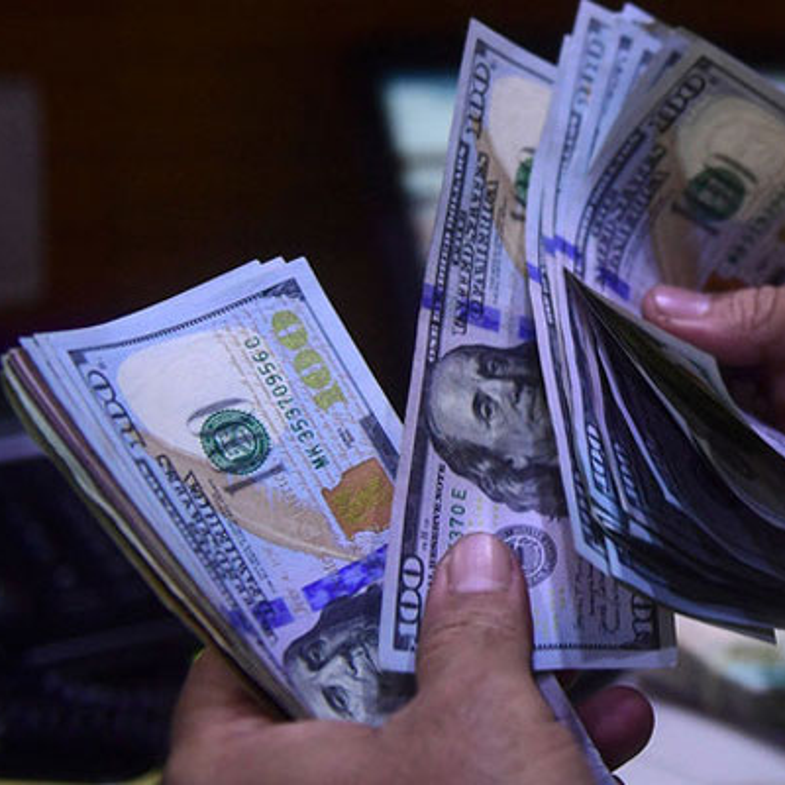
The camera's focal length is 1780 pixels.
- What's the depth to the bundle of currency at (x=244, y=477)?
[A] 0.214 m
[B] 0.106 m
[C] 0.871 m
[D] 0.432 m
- [D] 0.432 m
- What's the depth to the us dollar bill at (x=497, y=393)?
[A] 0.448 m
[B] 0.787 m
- [A] 0.448 m
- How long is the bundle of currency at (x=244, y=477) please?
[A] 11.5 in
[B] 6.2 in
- [B] 6.2 in
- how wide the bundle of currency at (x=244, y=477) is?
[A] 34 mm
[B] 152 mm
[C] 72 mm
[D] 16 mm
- [C] 72 mm
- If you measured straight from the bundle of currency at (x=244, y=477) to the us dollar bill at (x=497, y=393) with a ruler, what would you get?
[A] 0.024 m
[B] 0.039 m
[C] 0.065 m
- [C] 0.065 m
